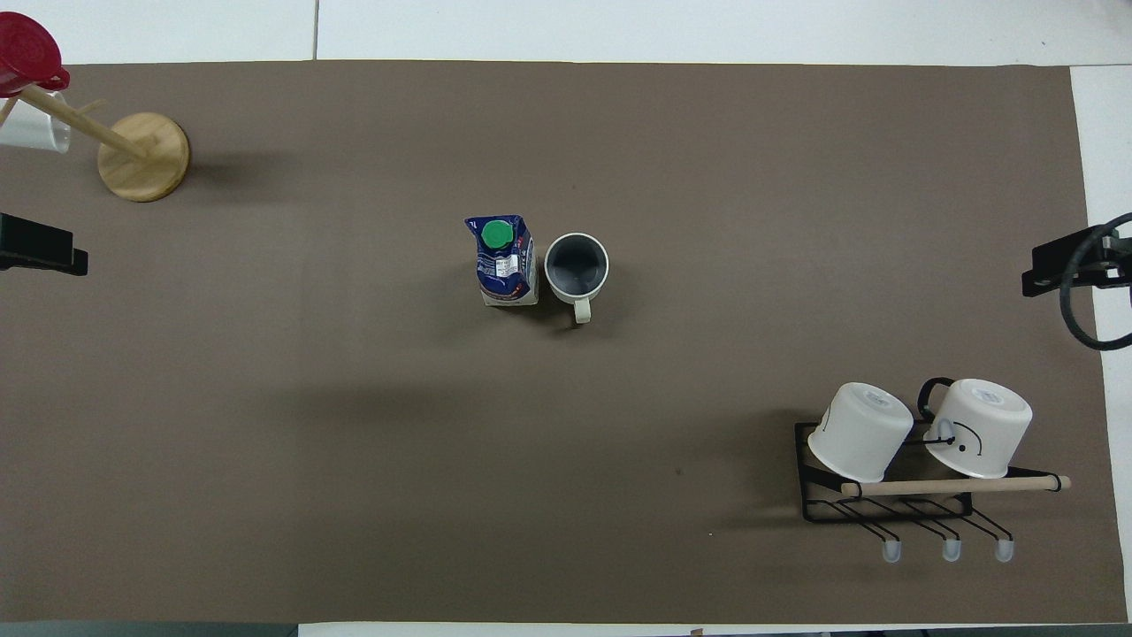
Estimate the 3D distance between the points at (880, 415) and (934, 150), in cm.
44.3
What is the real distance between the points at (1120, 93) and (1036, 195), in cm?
20.2
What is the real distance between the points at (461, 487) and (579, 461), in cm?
16.7
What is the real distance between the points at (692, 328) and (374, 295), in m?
0.454
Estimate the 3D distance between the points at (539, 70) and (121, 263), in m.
0.667
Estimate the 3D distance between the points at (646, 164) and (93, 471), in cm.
88.5
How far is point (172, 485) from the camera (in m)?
0.828
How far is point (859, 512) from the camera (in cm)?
81.7
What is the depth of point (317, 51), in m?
0.904
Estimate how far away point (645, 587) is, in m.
0.815
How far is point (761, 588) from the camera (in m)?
0.816
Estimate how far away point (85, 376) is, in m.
0.848
